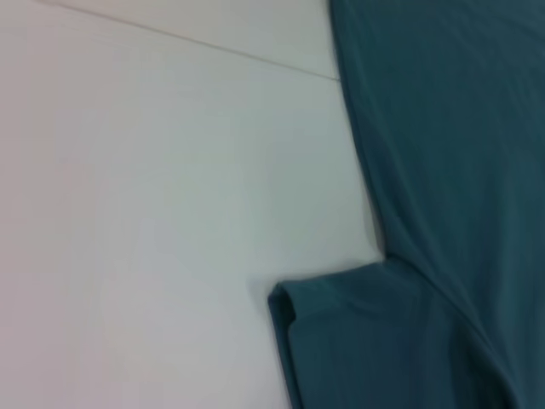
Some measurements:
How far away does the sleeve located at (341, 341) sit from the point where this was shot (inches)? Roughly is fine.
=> I'd estimate 9 in.
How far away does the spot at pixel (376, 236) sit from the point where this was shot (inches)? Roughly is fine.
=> Roughly 11 in.
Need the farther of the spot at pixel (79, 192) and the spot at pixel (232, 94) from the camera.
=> I'd go with the spot at pixel (232, 94).
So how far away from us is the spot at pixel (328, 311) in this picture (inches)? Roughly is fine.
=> I'd estimate 10 in.
